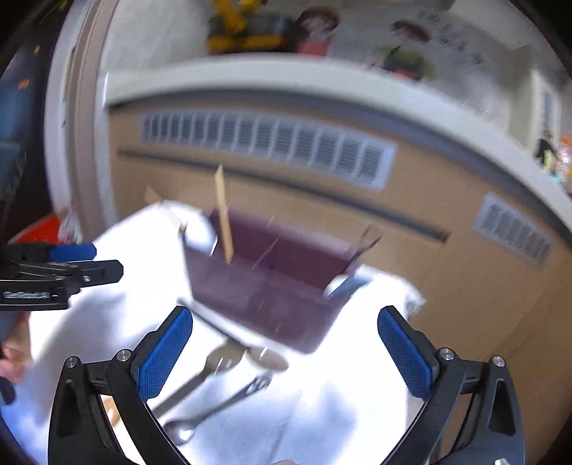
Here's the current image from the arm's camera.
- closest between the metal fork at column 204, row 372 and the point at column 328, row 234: the metal fork at column 204, row 372
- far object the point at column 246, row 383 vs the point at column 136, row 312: the point at column 136, row 312
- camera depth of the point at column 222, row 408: 162 mm
